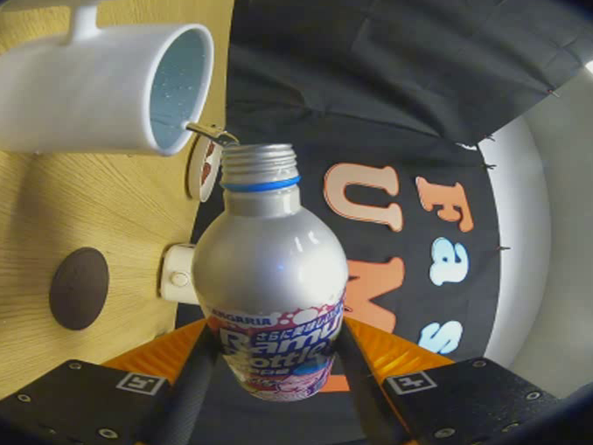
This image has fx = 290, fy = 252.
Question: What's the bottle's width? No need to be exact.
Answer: 6 cm

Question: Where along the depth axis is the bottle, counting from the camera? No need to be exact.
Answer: 10 cm

